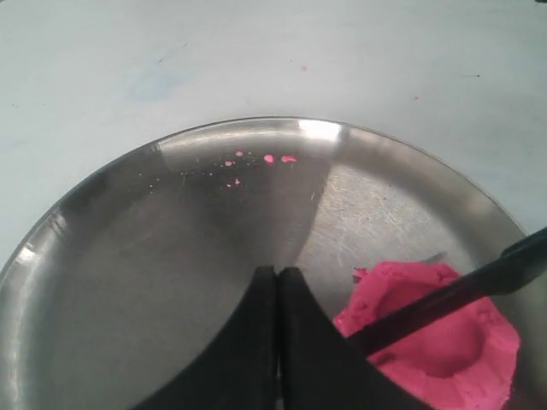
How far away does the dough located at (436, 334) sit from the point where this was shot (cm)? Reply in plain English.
The dough located at (436, 334) sits 16.0 cm from the camera.

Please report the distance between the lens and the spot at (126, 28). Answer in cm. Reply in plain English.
The spot at (126, 28) is at a depth of 46.2 cm.

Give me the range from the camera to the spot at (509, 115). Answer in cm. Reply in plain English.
Looking through the camera, the spot at (509, 115) is about 31.9 cm away.

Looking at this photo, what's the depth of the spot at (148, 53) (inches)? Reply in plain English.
The distance between the lens and the spot at (148, 53) is 16.4 in.

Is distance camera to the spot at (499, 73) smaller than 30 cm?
no

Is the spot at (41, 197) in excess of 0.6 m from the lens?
no

